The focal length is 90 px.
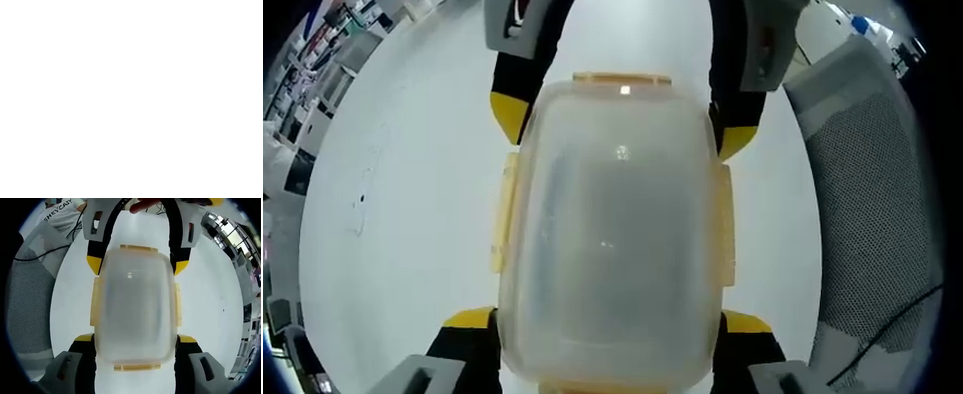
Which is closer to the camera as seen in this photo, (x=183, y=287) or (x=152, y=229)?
(x=183, y=287)

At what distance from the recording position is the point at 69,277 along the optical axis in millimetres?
174

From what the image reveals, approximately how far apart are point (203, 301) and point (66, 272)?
15.60 inches

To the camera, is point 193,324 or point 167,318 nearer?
point 167,318

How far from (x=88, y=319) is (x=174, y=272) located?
7.14 inches

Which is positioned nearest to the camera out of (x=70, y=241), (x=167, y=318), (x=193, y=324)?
(x=167, y=318)

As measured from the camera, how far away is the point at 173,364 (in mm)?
150

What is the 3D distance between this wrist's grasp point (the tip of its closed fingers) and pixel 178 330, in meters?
0.105

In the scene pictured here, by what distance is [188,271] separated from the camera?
0.213 m

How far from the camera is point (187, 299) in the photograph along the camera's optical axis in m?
0.191

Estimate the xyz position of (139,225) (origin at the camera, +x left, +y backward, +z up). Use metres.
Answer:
(-0.020, -0.243, 0.273)

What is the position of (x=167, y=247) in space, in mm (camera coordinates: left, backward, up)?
(-105, -225, 158)

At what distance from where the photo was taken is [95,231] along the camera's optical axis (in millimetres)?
58

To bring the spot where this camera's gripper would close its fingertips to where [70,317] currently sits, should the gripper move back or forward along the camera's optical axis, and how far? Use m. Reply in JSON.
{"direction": "forward", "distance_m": 0.026}

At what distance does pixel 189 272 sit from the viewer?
0.212m

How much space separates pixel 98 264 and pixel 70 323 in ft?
0.498

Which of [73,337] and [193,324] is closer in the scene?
[73,337]

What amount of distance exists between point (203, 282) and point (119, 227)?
0.339m

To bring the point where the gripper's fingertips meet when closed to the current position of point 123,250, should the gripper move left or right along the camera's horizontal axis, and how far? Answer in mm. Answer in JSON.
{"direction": "left", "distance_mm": 29}

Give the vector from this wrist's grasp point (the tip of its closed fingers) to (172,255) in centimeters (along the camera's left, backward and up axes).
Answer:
(-3.9, 3.3, 11.0)

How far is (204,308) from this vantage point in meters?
0.192

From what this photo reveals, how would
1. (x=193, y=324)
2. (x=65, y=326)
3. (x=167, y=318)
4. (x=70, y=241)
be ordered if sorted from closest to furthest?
(x=167, y=318), (x=65, y=326), (x=193, y=324), (x=70, y=241)

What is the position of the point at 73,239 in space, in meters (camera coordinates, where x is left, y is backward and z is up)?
(0.224, -0.205, 0.216)

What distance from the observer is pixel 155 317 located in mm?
125

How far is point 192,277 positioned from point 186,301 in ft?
0.271

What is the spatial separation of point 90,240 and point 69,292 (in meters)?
0.154

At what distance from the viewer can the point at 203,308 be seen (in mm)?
191
